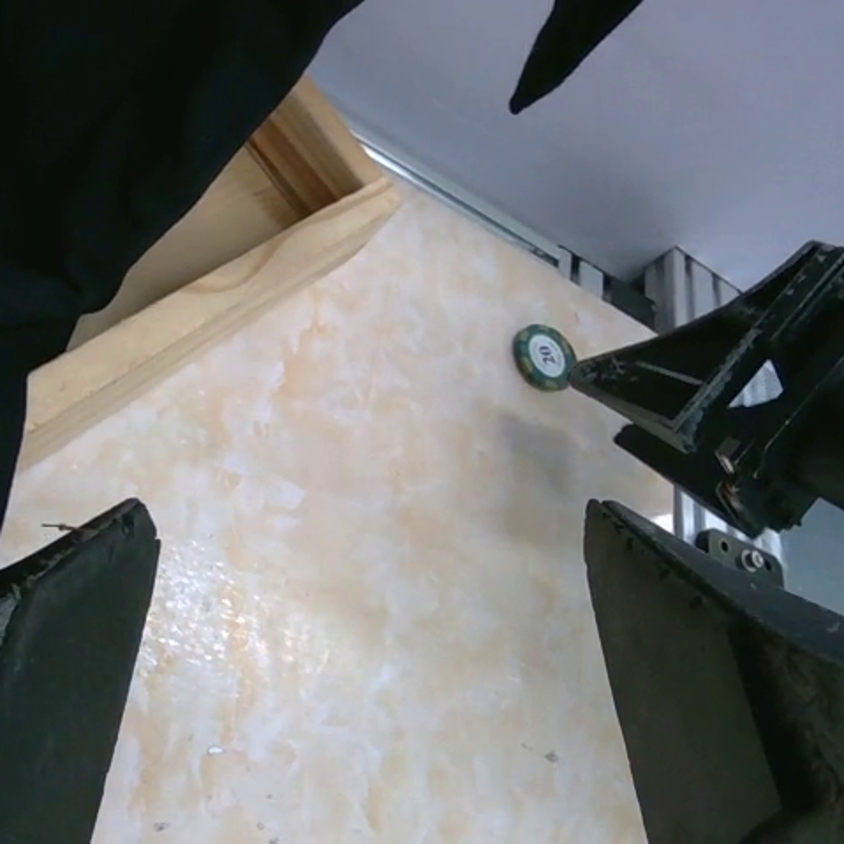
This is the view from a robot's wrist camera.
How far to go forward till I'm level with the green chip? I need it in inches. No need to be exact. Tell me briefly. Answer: Looks like 9 inches.
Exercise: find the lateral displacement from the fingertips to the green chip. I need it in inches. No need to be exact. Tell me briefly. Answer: Roughly 4 inches to the right.
